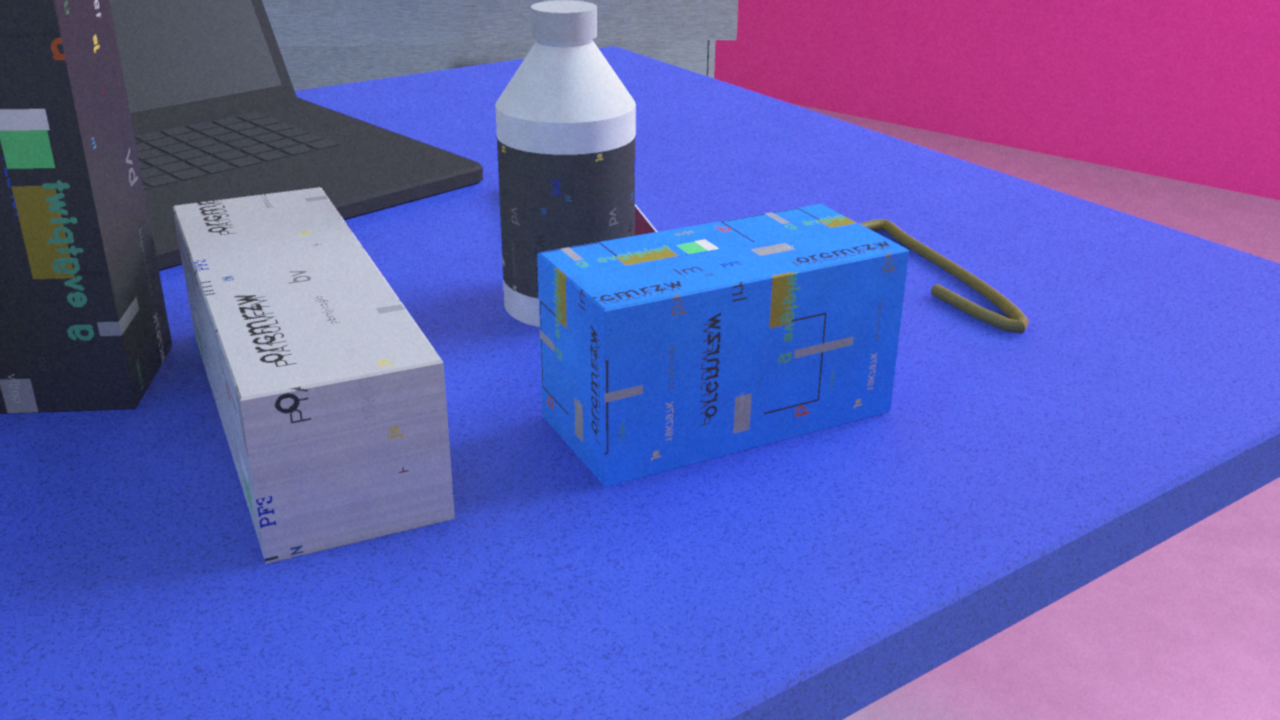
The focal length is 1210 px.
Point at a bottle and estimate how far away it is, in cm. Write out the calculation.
Position in the image: (561, 150)
Opposite edges: (498, 163), (634, 163)
Apparent size = 634 - 498 = 136 px
Actual size ≈ 6.3 cm
Depth = focal length * actual size / apparent size = 1210 * 6.3 / 136 = 56.1 cm
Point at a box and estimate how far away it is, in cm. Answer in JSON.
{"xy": [314, 374], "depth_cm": 40.1}
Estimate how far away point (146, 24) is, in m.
0.864
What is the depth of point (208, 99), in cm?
88.6
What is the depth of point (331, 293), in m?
0.460
